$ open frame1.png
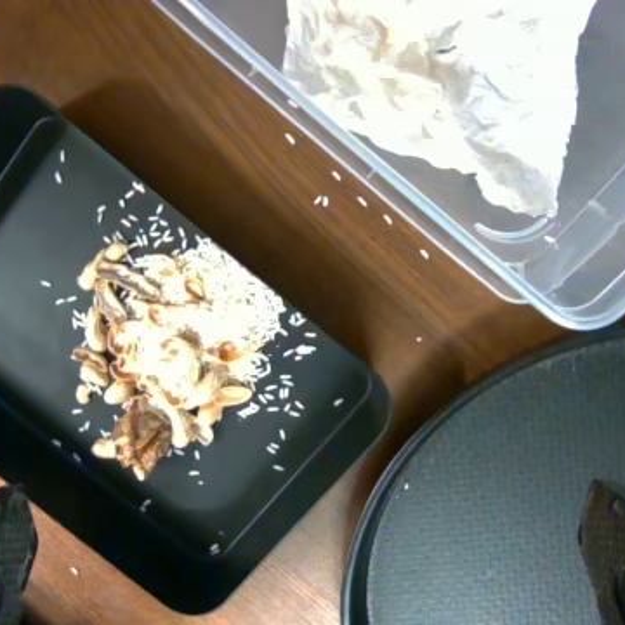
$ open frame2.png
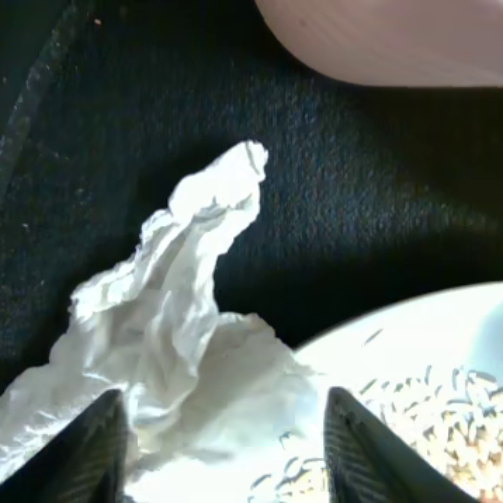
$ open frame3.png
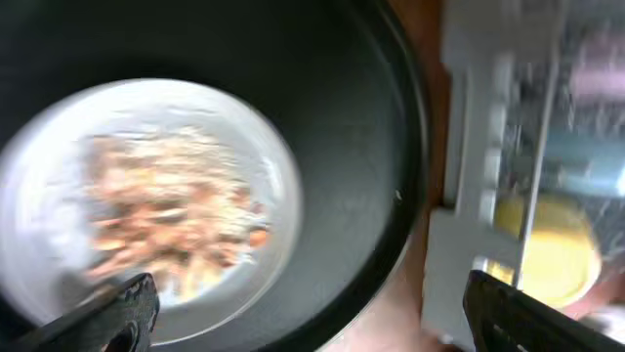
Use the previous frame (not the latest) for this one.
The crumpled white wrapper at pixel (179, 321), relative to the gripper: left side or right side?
Left
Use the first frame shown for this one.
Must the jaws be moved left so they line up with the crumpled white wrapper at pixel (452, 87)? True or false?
False
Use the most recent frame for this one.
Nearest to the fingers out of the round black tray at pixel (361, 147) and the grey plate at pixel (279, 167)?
The grey plate
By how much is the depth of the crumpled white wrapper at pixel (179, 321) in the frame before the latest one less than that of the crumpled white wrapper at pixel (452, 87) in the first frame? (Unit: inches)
6.3 in
